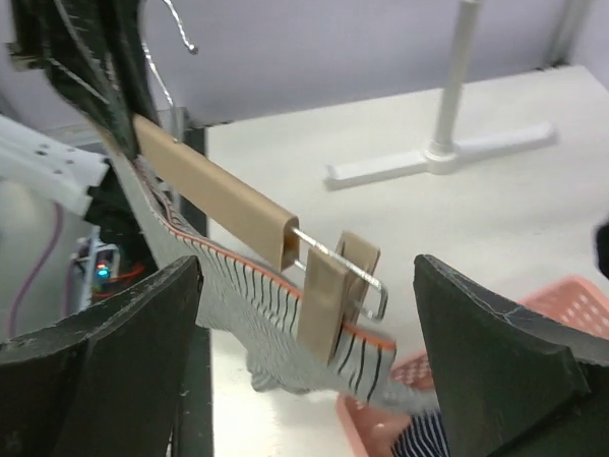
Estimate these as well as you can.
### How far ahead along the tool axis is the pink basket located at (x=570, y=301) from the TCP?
14.5 cm

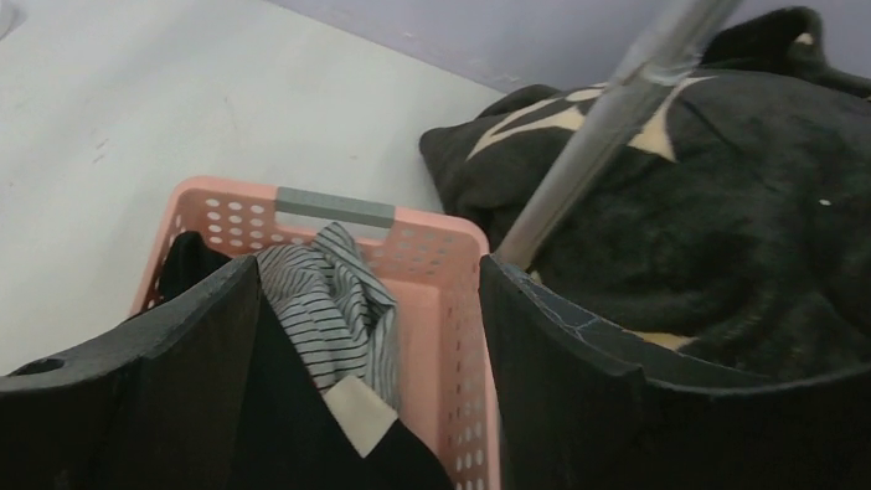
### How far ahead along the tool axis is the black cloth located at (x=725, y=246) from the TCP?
6.7 cm

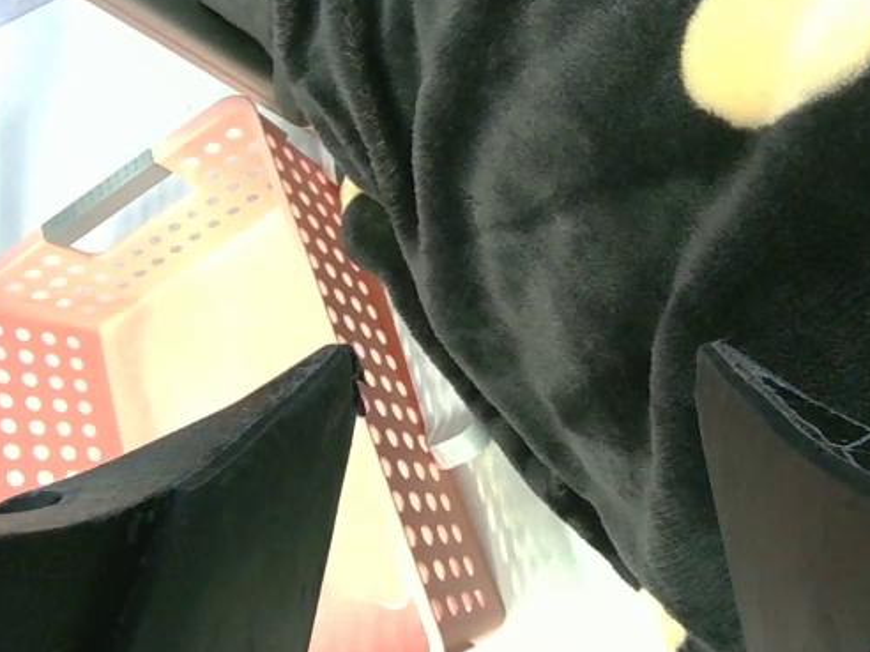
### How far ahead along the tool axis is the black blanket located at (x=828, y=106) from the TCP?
3.9 cm

